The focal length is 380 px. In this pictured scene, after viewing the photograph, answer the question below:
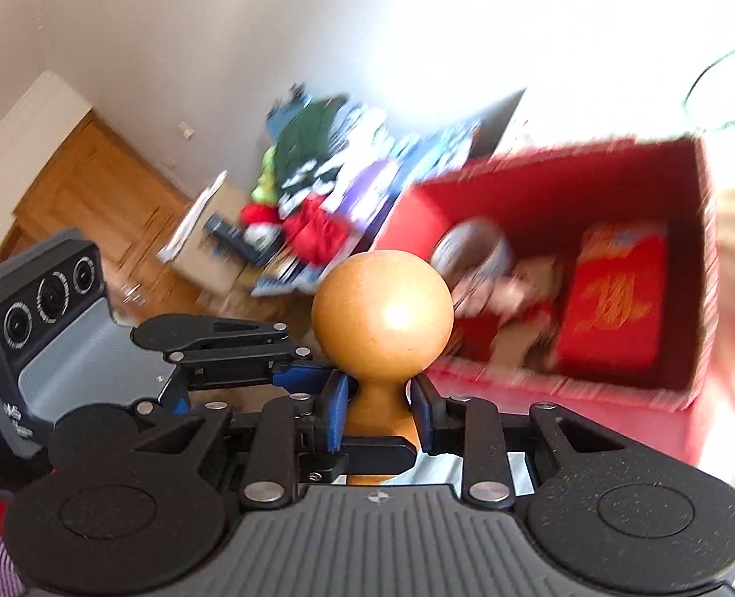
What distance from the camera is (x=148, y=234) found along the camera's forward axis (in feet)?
6.17

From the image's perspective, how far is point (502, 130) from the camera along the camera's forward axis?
2.182 feet

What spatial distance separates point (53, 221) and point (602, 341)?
2.27 metres

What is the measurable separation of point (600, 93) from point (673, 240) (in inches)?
13.06

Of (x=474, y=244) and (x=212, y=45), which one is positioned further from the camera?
(x=212, y=45)

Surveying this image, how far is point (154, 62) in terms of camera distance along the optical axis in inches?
38.87

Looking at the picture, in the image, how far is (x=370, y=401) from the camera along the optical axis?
4.76 inches

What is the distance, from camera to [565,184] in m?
0.26

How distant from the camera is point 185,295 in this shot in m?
2.02

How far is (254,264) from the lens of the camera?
967 millimetres

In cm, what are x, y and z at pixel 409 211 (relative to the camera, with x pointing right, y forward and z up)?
(4.0, 36.2, 8.3)

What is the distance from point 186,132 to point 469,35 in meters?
1.24

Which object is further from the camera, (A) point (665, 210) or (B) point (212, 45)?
(B) point (212, 45)

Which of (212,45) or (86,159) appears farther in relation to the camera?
(86,159)

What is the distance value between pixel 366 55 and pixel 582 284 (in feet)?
2.20

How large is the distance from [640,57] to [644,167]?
40.3cm

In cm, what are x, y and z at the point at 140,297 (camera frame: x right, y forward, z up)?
(-125.0, 186.0, -0.3)

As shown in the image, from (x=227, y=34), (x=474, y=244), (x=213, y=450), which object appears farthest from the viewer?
(x=227, y=34)

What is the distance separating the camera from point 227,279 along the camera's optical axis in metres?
1.14

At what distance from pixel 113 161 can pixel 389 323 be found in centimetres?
227.8

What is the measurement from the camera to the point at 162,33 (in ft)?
2.75

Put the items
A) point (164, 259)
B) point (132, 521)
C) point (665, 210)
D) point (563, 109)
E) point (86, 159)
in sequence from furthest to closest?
1. point (86, 159)
2. point (164, 259)
3. point (563, 109)
4. point (665, 210)
5. point (132, 521)

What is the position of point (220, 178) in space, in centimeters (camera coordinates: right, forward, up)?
(-46.1, 110.2, 37.1)
